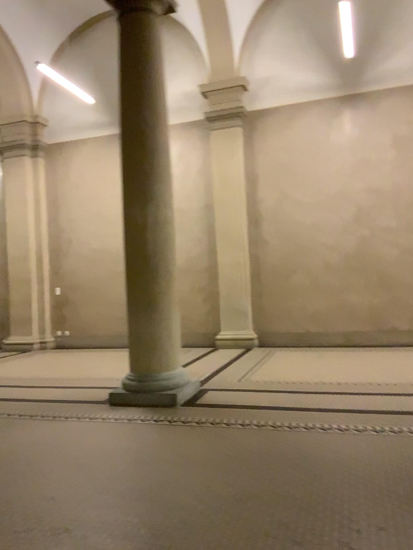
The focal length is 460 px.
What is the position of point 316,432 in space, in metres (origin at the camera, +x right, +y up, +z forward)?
(0.83, -1.23, 3.45)

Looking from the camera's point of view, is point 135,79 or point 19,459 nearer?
point 19,459

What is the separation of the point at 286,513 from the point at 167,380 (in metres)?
2.39

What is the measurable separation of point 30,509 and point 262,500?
1.20m

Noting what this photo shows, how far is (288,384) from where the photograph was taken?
4.75m

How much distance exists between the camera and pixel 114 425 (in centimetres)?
379

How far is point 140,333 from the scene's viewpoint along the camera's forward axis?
4.57 m

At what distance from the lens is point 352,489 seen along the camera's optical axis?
246 centimetres

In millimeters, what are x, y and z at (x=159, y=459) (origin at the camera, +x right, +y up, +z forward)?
(-302, -1243, 2988)

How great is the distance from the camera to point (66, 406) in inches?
173

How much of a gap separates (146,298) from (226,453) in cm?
188

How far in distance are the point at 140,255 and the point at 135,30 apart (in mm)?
2231

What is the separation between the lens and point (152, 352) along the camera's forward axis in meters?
4.51

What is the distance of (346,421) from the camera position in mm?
3684

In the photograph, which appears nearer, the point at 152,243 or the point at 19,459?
the point at 19,459

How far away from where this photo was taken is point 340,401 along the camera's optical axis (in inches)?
165

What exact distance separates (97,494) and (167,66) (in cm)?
406

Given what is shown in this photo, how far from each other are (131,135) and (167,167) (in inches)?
18.9

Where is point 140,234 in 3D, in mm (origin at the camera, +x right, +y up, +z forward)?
(-657, 348, 4586)

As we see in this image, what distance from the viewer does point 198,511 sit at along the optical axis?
2.29 meters
